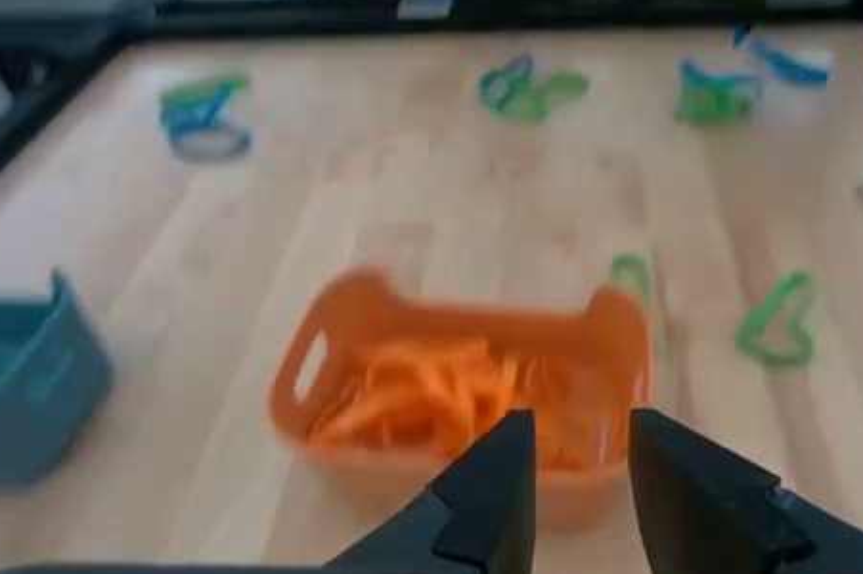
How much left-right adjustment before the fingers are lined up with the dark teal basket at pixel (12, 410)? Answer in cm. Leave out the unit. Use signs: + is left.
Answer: 23.5
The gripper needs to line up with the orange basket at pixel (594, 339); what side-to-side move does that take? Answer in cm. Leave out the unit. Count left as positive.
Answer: -2.2
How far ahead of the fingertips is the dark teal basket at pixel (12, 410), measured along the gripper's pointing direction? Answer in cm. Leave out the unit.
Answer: 14.3
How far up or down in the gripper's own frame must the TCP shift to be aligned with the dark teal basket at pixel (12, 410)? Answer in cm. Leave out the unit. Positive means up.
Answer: -6.5
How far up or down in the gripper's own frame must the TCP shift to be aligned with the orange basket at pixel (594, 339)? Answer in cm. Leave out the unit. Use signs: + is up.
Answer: -4.8
